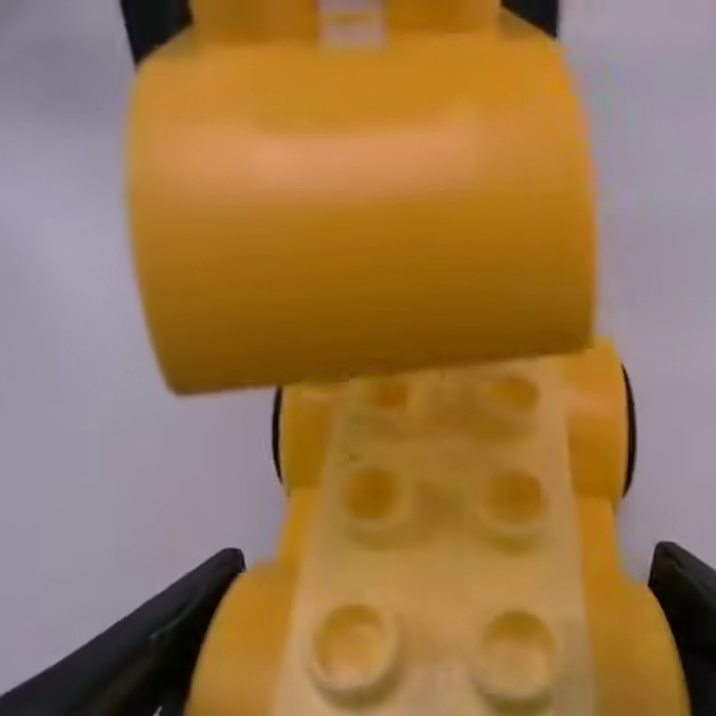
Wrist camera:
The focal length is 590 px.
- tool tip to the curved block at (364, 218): 71 millimetres
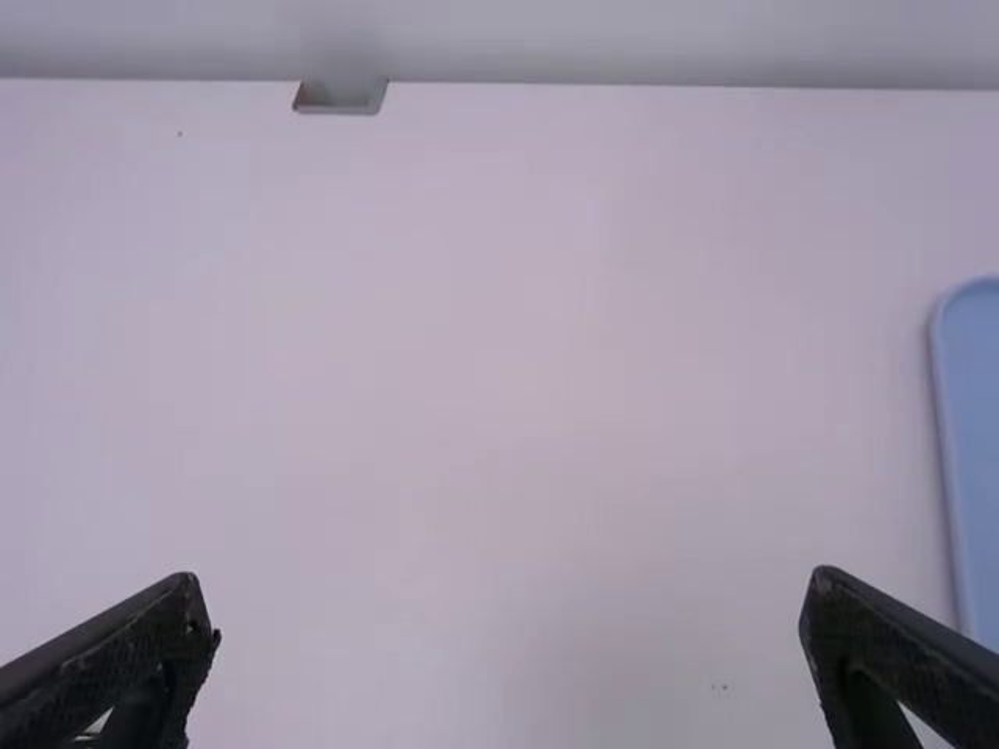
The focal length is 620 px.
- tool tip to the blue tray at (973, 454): 283 millimetres
